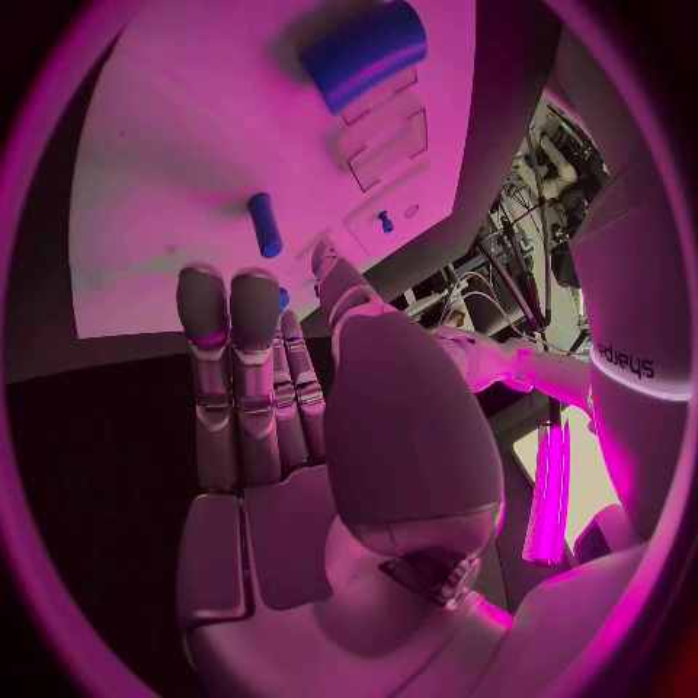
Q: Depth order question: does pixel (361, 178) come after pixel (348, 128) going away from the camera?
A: Yes.
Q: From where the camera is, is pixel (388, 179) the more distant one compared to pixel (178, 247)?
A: Yes.
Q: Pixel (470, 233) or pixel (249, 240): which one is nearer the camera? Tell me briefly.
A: Between pixel (249, 240) and pixel (470, 233), the nearer to the camera turns out to be pixel (249, 240).
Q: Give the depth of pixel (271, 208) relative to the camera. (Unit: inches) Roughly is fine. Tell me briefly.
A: From the lens, pixel (271, 208) is about 5 inches away.
